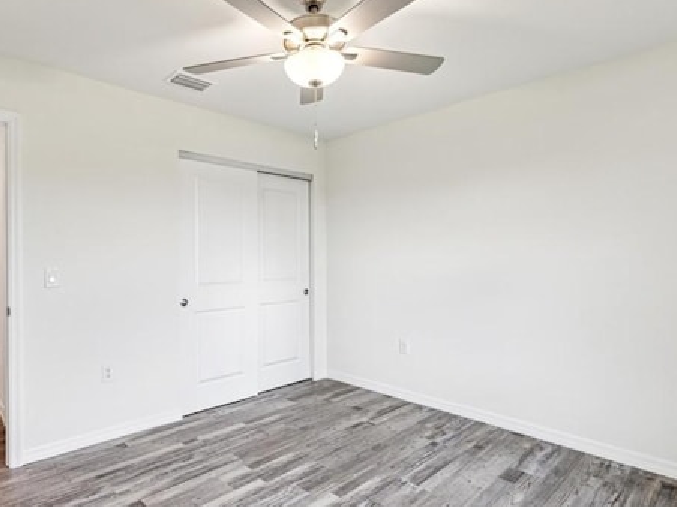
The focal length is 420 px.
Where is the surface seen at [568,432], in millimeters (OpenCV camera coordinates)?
(1491, 1181, 2878)

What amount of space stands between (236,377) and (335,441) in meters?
1.20

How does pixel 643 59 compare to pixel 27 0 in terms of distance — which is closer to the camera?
pixel 27 0

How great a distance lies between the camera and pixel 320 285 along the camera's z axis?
14.2 feet

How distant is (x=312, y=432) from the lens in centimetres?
299

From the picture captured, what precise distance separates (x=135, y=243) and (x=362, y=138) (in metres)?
2.25

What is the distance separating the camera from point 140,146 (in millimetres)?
2980

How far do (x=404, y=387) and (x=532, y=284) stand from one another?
1411mm

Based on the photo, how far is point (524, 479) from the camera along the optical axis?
2459mm

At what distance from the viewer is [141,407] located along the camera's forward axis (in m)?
2.94

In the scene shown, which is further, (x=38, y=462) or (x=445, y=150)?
(x=445, y=150)

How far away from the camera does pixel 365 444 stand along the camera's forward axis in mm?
2827

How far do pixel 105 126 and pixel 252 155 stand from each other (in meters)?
1.22

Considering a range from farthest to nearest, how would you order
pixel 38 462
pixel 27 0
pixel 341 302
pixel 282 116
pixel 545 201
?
1. pixel 341 302
2. pixel 282 116
3. pixel 545 201
4. pixel 38 462
5. pixel 27 0

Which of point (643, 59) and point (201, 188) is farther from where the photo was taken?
point (201, 188)

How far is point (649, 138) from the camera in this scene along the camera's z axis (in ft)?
8.58

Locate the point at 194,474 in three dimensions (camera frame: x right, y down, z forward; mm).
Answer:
(-840, 1284, 2354)

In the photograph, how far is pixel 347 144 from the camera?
13.7 ft

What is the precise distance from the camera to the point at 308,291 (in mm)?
4298

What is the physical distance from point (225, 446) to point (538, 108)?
3.10 metres

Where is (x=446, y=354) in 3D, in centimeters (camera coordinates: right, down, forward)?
(85, 82, 347)

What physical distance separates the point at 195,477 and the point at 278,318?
72.8 inches

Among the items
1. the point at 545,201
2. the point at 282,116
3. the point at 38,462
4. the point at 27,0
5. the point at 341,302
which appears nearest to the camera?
the point at 27,0
